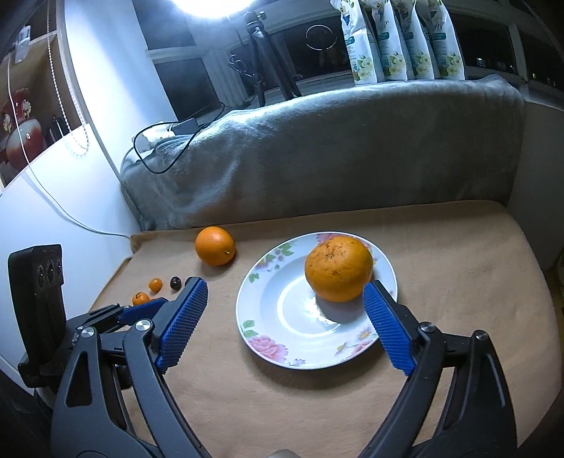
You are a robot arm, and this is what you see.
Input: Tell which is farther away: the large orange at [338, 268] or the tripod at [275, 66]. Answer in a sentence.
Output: When the large orange at [338, 268] and the tripod at [275, 66] are compared by camera distance, the farther is the tripod.
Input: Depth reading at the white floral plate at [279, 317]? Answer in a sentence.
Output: The distance from the camera to the white floral plate at [279, 317] is 23.7 cm.
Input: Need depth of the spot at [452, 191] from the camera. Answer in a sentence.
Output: The spot at [452, 191] appears at a camera distance of 24.9 cm.
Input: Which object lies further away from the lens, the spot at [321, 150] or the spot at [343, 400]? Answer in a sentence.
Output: Of the spot at [321, 150] and the spot at [343, 400], the one sitting further away is the spot at [321, 150].
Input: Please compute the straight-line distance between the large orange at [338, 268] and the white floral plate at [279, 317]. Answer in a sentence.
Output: In the real scene, the large orange at [338, 268] and the white floral plate at [279, 317] are separated by 9.6 cm, point to point.
